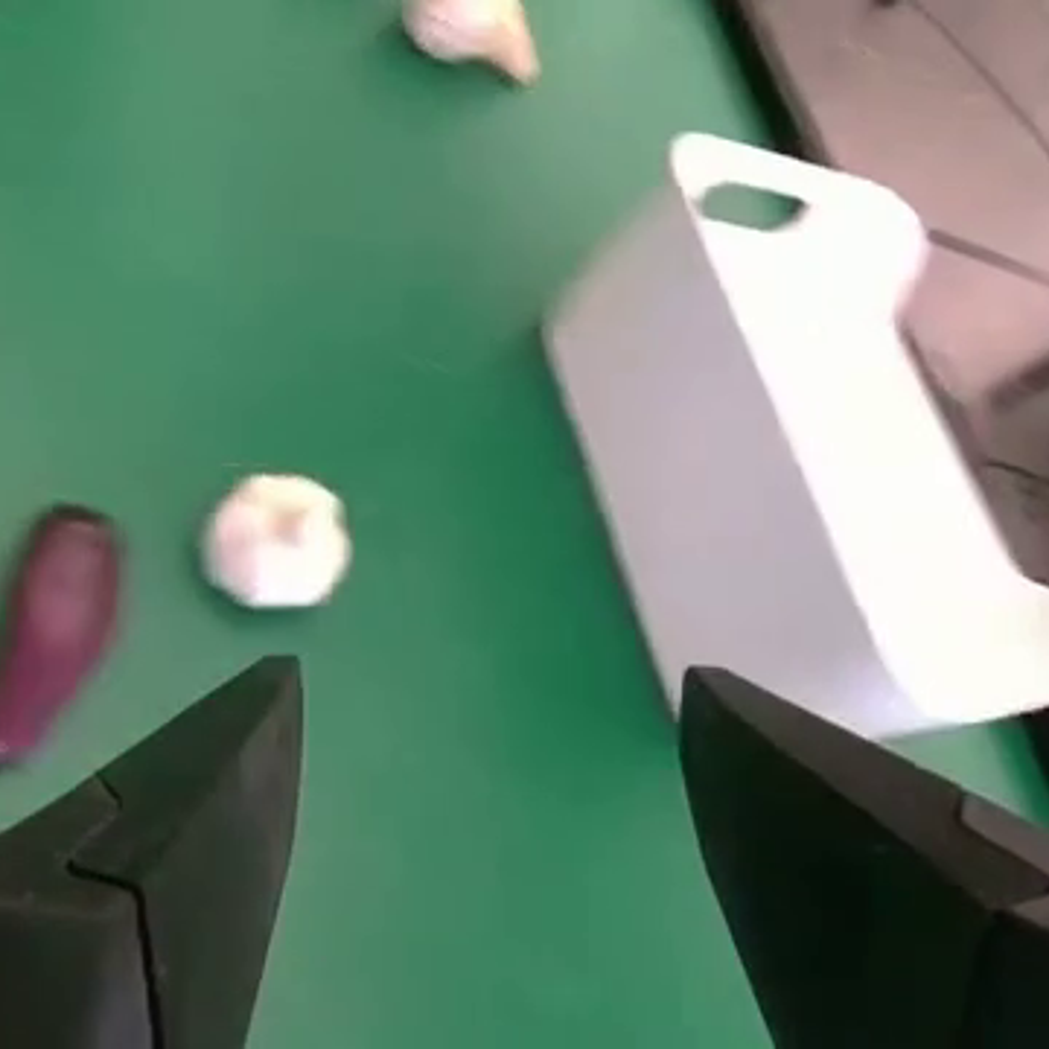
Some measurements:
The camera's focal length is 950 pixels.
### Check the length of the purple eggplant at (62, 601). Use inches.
2.1 inches

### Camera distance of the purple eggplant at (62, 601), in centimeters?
20.1 centimeters

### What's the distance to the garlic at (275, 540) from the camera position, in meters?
0.228 meters

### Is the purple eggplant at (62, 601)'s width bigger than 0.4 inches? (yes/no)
Yes

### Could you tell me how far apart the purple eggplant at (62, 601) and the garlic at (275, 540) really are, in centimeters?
5.1 centimeters

